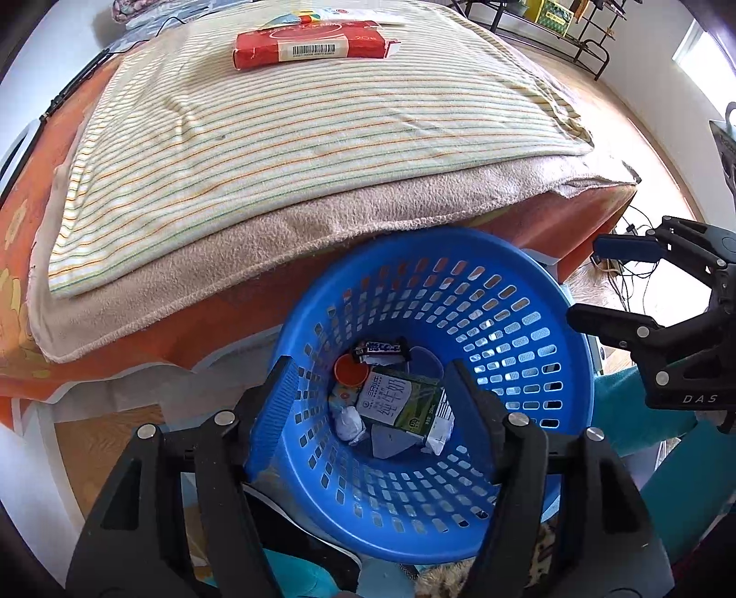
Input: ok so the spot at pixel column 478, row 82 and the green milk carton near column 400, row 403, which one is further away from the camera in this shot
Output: the green milk carton near column 400, row 403
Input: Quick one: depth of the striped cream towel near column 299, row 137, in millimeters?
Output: 146 millimeters
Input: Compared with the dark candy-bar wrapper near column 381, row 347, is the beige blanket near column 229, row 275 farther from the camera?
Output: no
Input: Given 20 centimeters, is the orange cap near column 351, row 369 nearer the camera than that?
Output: no
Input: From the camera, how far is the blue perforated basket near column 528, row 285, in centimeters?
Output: 21.3 centimeters
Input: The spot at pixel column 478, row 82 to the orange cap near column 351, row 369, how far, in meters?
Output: 0.372 meters
